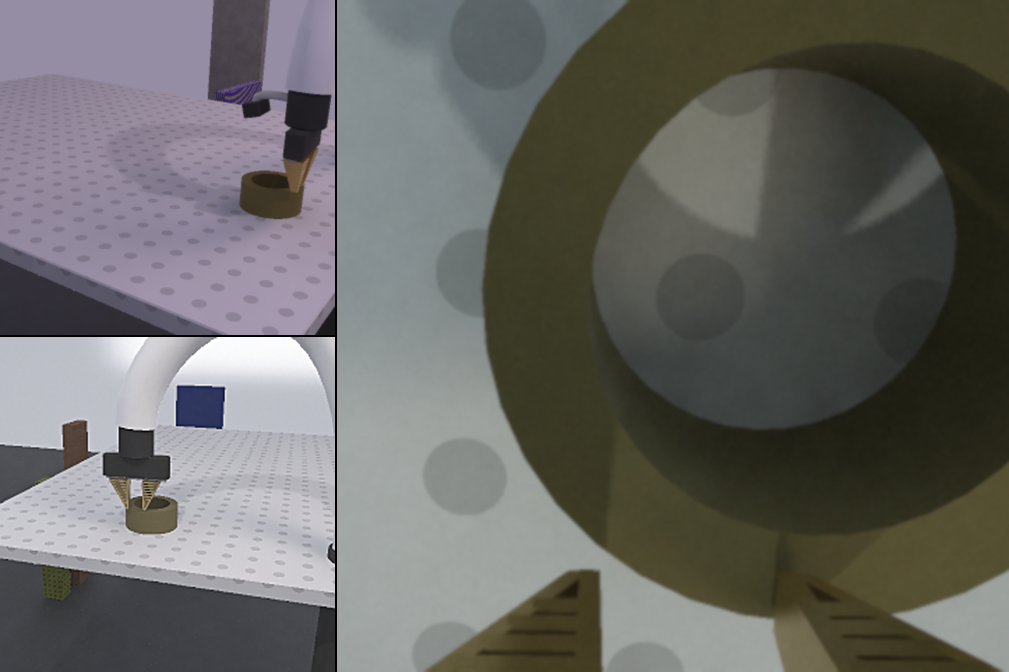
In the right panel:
[request] What's the distance to the spot at (496,6) from the camera position?
A. 7.6 cm
B. 15.3 cm
[reply] B
[request] Let me know the depth of the spot at (410,88).
A. 27.6 cm
B. 87.2 cm
C. 49.1 cm
D. 15.5 cm
[reply] D
[request] How far away from the viewer does the spot at (989,116) sit?
A. 20.1 cm
B. 13.3 cm
[reply] B
[request] does the spot at (942,438) sit closer to the lens than the spot at (339,467) does
A. Yes
B. No
[reply] A
[request] Please determine how far apart the spot at (410,88) and the spot at (892,135) are.
A. 9.7 cm
B. 14.2 cm
[reply] A
[request] How far is the spot at (496,6) located from the spot at (779,448)?
A. 7.0 cm
B. 10.5 cm
[reply] B
[request] Can you measure the spot at (989,116) to the spot at (339,467)?
A. 14.6 cm
B. 8.0 cm
[reply] A
[request] Give me the range from the camera to the spot at (779,448).
A. 16.9 cm
B. 69.9 cm
C. 27.1 cm
D. 43.5 cm
[reply] A
